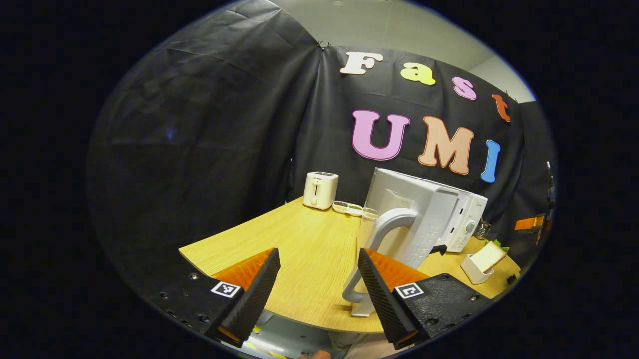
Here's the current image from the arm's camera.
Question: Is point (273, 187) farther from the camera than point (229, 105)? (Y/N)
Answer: Y.

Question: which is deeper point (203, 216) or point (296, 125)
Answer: Point (296, 125).

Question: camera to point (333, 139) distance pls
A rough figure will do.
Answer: Around 85 cm.

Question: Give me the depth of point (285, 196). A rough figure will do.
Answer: Around 90 cm.

